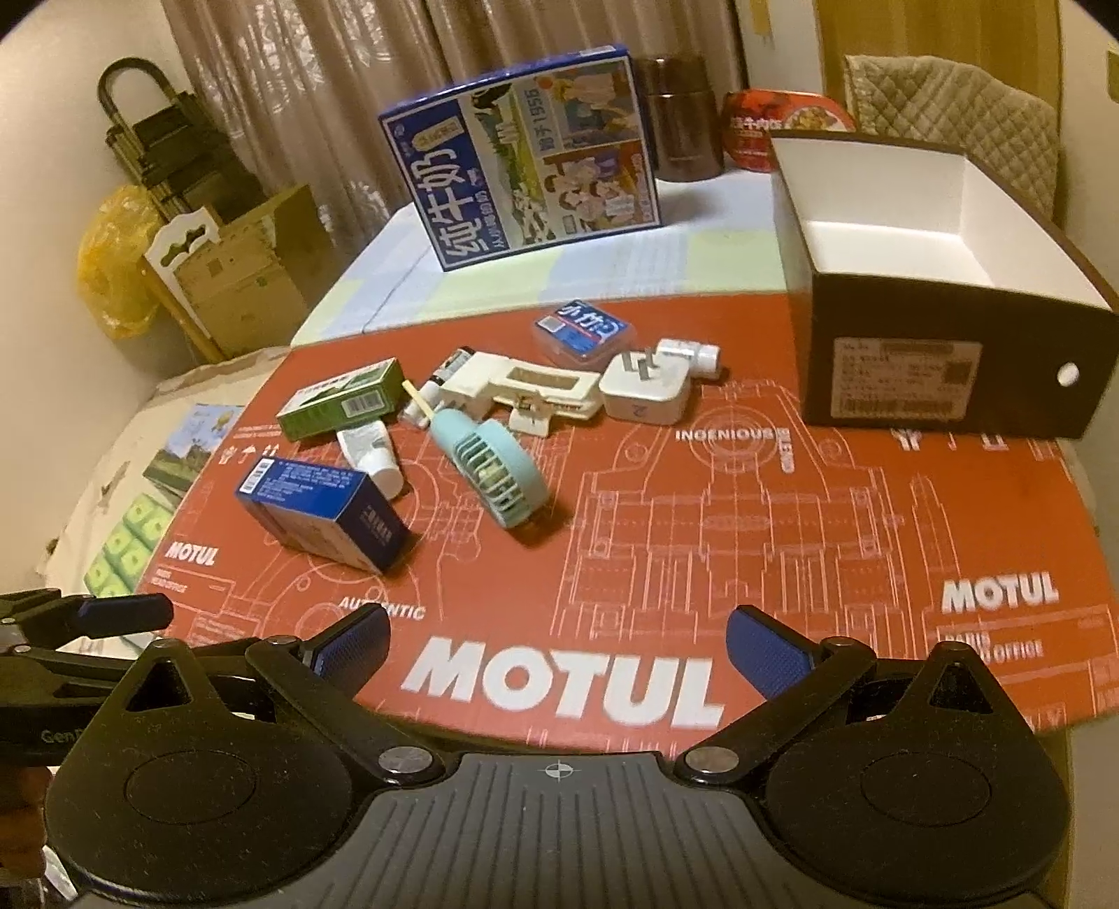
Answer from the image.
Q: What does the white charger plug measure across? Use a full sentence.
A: The white charger plug is roughly 62 mm across.
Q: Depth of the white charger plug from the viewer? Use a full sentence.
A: In camera coordinates, the white charger plug has a depth of 345 mm.
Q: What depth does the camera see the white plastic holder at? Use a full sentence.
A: From the lens, the white plastic holder is about 382 mm away.
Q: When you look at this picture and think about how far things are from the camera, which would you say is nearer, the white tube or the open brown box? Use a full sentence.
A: Out of the white tube and the open brown box, closest to the camera is the open brown box.
